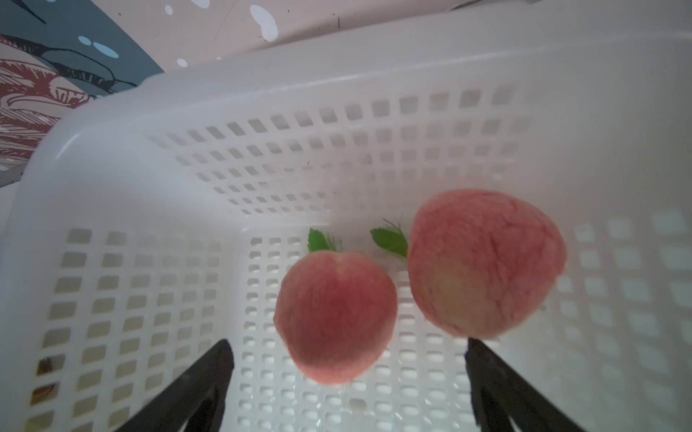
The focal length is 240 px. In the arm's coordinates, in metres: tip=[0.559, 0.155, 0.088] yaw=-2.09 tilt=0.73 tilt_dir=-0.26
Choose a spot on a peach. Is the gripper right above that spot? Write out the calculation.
Peach: at (335, 318)
Spot straight below the gripper: (350, 349)
Offset right in the picture ≈ -0.006 m
Offset up in the picture ≈ 0.011 m
Picture right, in the arm's axes = (cos(yaw), sin(yaw)) = (cos(-2.09), sin(-2.09)) = (-0.496, -0.868)
Picture up, in the arm's axes = (-sin(yaw), cos(yaw)) = (0.868, -0.496)
Move = offset right * picture right + offset up * picture up = -0.006 * (-0.496, -0.868) + 0.011 * (0.868, -0.496) = (0.013, 0.000) m
Target = tip + move = (0.559, 0.155) + (0.013, 0.000) = (0.572, 0.155) m
Length of the move = sqrt(0.013^2 + 0.000^2) = 0.013 m
Lined up (within 0.02 m)? 0.013 < 0.02, so yes
